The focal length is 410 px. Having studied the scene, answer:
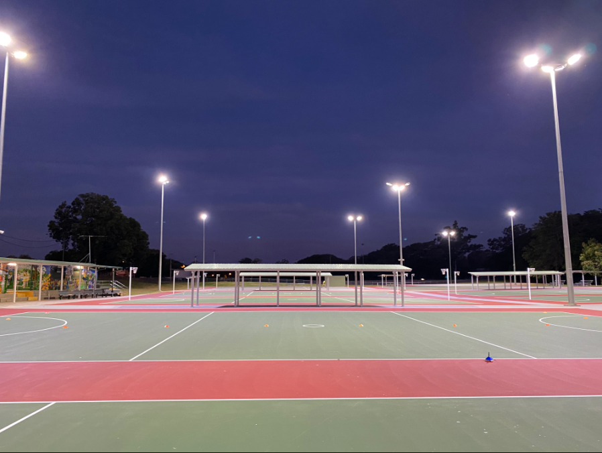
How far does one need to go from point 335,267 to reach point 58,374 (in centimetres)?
2180

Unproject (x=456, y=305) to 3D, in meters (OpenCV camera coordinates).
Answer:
(11.20, 5.73, 29.27)

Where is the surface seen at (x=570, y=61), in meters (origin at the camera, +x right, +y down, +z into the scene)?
(16.73, -10.23, 25.20)

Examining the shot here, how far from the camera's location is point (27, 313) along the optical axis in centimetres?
2267

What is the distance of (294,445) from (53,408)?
4.14 m

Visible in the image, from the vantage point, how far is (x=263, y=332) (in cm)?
1534

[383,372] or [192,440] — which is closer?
[192,440]

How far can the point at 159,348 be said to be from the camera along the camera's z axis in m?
11.8

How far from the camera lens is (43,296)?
35531 mm

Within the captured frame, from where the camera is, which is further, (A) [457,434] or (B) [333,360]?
(B) [333,360]

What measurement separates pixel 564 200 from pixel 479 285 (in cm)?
4897

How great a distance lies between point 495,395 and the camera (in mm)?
7180

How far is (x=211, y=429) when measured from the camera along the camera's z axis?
18.0ft

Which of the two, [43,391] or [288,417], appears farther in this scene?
[43,391]

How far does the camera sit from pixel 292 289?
6206 cm

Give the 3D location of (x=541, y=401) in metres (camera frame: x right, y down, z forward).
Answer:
(4.07, 2.96, 6.88)

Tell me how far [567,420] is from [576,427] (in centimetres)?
30

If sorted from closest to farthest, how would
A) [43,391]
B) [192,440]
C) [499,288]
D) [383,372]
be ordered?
[192,440], [43,391], [383,372], [499,288]

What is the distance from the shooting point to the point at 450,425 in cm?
566

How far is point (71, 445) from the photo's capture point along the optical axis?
4.99 meters

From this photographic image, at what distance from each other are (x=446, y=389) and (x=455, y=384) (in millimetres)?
469

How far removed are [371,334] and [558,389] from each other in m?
7.48

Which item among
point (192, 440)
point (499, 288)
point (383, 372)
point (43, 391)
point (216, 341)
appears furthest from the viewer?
point (499, 288)
